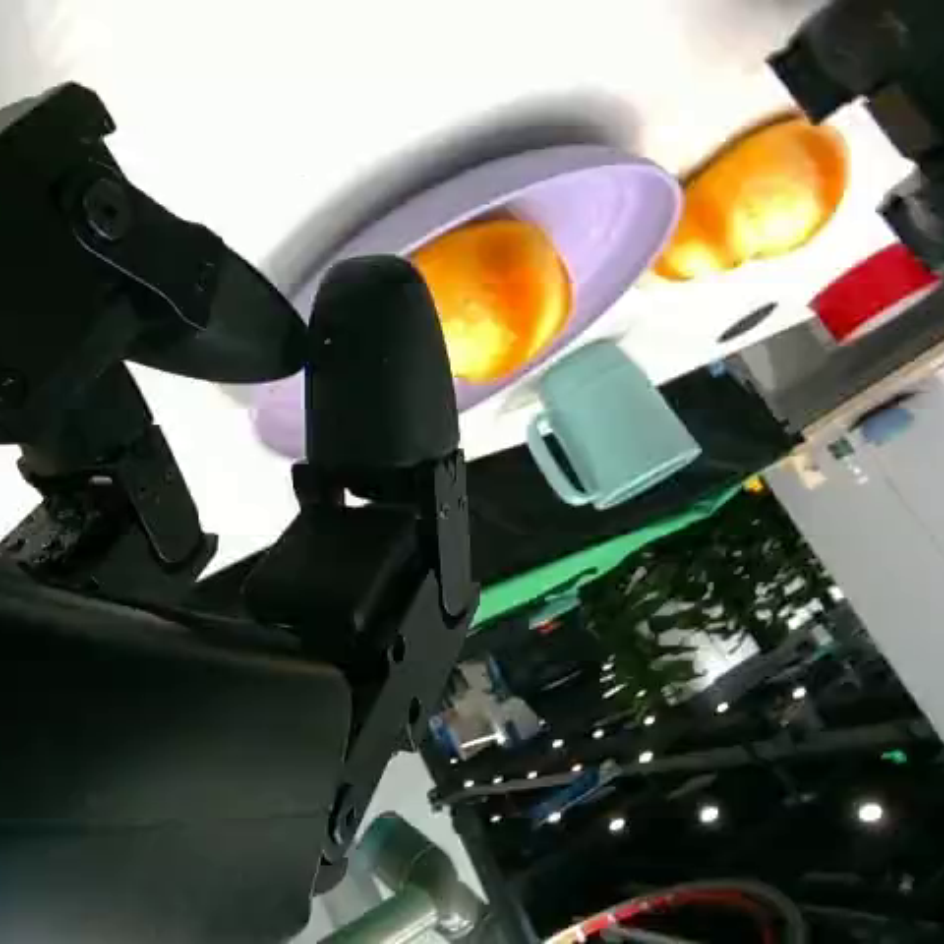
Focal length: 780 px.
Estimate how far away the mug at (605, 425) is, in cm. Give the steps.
Real span ≈ 9.2 cm
Endpoints: (541, 473), (655, 389)
Span in pixels = √((655 - 541)² + (473 - 389)²) = 142 px
Distance from the camera = focal length × real span / span in pixels = 780 × 9.2 / 142 = 50.5 cm
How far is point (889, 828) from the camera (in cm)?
317.2
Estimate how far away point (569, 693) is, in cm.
378.0
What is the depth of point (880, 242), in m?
0.643
